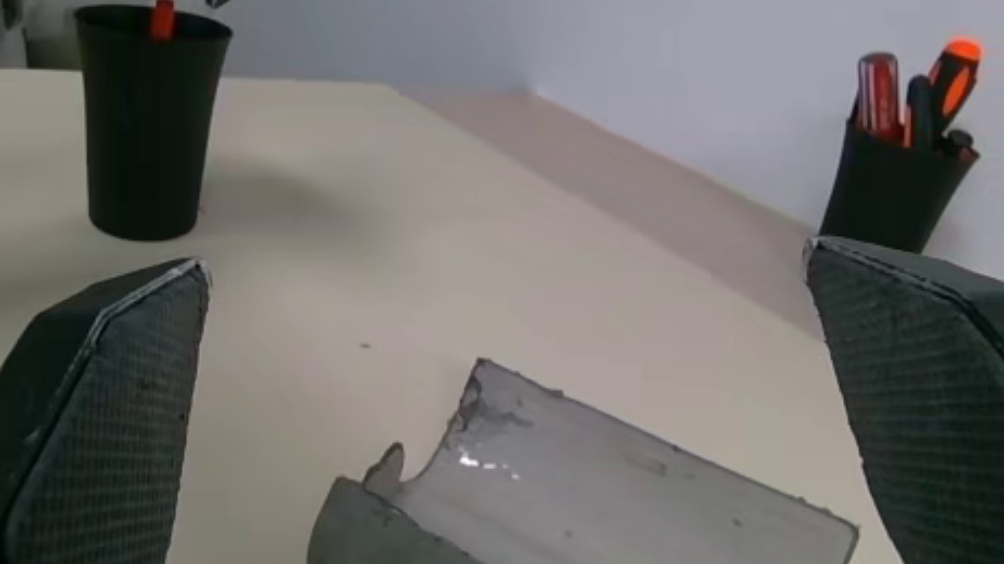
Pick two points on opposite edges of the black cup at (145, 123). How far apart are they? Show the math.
Real span ~ 6.2 cm
Opposite edges: (87, 123), (209, 123)
Apparent span = 209 - 87 = 122 px
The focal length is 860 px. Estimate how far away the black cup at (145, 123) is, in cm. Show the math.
Distance = focal length * real span / apparent span = 860 * 6.2 / 122 = 43.7 cm
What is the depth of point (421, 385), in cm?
39.4
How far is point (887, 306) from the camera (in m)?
0.08
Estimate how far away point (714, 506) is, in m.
0.31
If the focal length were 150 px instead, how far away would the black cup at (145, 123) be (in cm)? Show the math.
Distance = focal length * real span / apparent span = 150 * 6.2 / 122 = 7.6 cm
